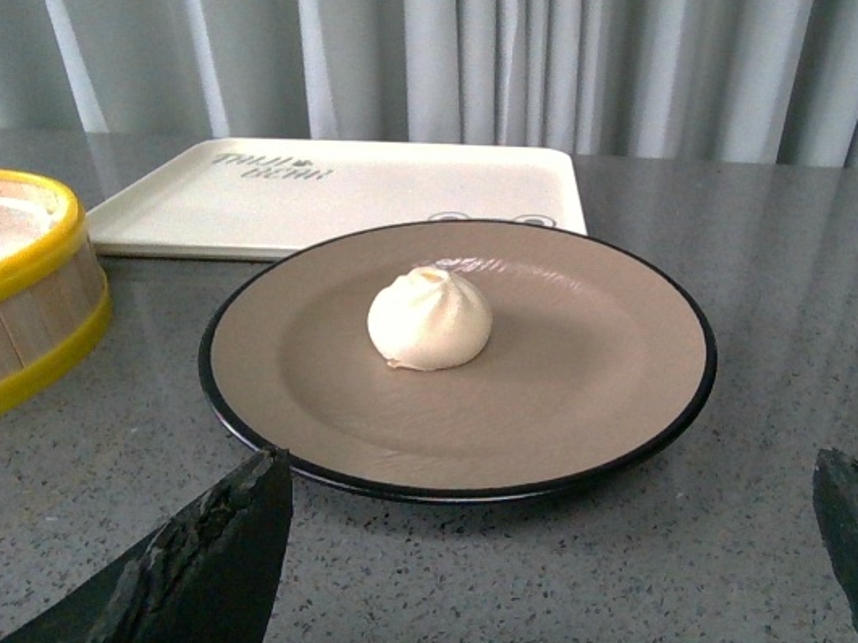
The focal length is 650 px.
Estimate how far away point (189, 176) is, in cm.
62.3
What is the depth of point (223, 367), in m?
0.26
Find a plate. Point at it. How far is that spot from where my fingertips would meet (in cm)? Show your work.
Where the fingertips would meet: at (537, 467), depth: about 10.0 cm
Plate: at (592, 372), depth: about 30.0 cm
Forward = object depth - fingertip depth = 30.0 - 10.0 = 20.0 cm
Right of the fingertips: about 4.1 cm
Down from the fingertips: about 0.1 cm
Distance = sqrt(forward^2 + right^2 + down^2) = sqrt(20.0^2 + 4.1^2 + 0.1^2) = 20.4 cm
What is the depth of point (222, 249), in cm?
44.9
